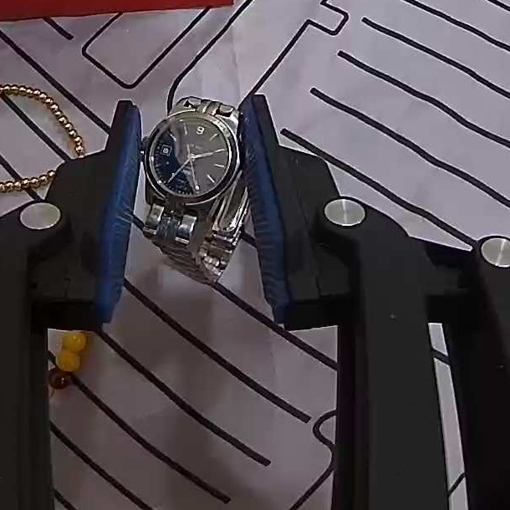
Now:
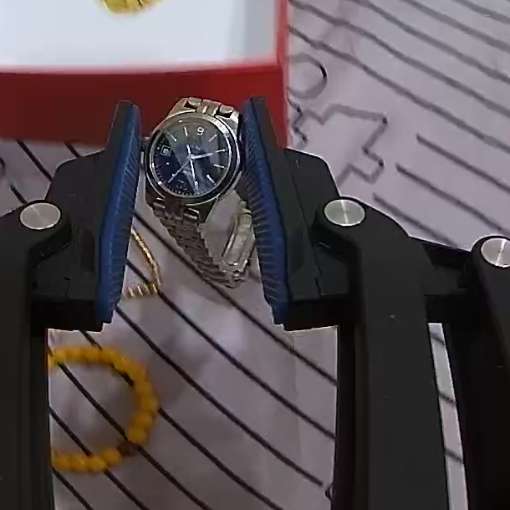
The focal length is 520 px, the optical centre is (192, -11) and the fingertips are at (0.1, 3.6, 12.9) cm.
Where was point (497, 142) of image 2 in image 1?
out of view
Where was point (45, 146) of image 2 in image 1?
out of view
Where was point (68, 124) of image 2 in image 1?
out of view
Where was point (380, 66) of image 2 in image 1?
out of view
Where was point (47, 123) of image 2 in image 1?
out of view
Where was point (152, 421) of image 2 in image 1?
[87, 341]
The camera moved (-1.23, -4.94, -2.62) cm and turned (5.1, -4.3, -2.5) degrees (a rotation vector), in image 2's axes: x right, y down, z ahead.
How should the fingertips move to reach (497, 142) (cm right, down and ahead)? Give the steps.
Match in image 1: out of view, so can't triangulate
Depth by eye: about 21.1 cm
Right of the camera: about 14.6 cm
Down from the camera: about 7.3 cm
Offset = (right, down, depth) - fingertips = (14.6, 7.3, 21.1) - (0.1, 3.6, 12.9) = (14.5, 3.7, 8.2) cm
If I closed now, would that point be between the fingertips? no
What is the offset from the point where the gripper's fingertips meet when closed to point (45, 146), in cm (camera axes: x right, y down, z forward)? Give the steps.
Match in image 1: out of view, so can't triangulate
Depth by eye: about 25.8 cm
Right of the camera: about -7.8 cm
Down from the camera: about 8.3 cm
Offset = (right, down, depth) - fingertips = (-7.8, 8.3, 25.8) - (0.1, 3.6, 12.9) = (-7.9, 4.7, 12.9) cm
If I closed now, would that point be between the fingertips? no
